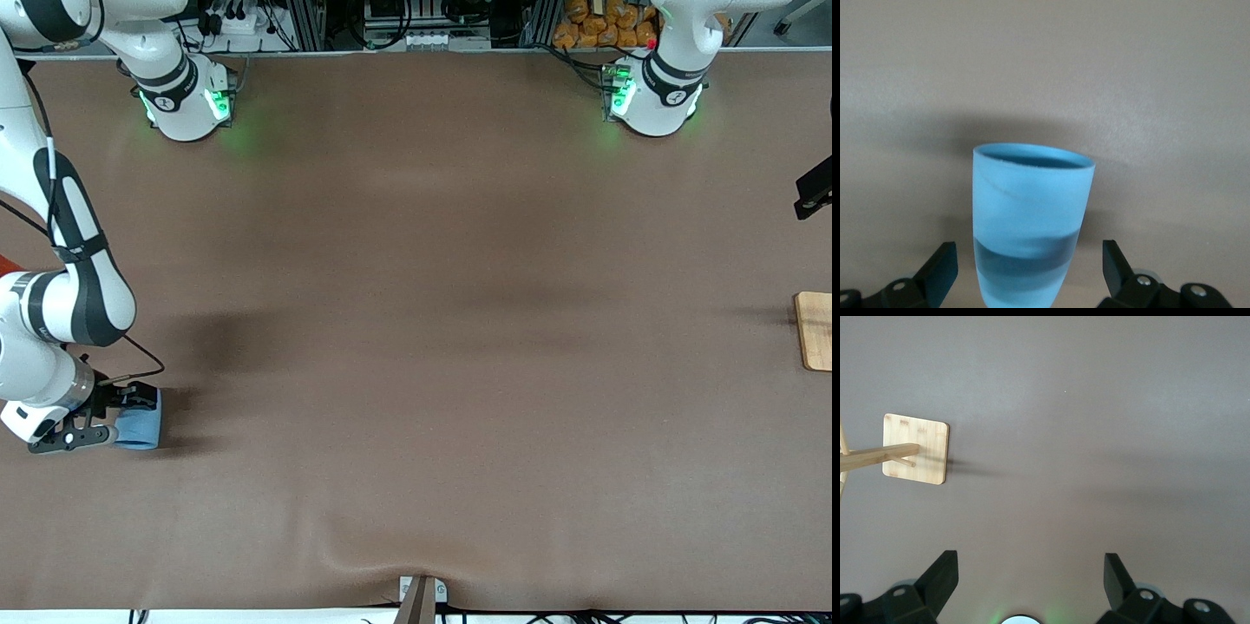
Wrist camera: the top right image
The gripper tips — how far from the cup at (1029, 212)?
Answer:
4.2 cm.
